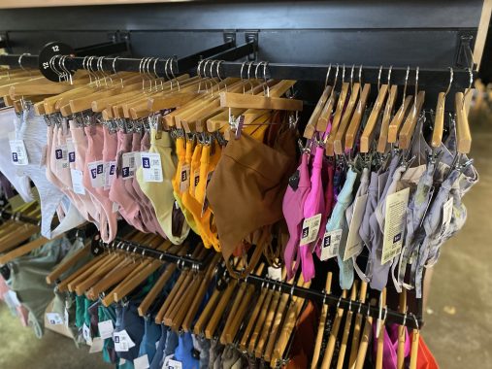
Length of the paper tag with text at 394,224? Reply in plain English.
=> Approximately 0.13 m.
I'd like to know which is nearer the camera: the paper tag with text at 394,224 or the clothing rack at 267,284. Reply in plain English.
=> The paper tag with text is the nearer one.
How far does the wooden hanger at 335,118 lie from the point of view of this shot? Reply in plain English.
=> It's roughly 0.99 m from the lens.
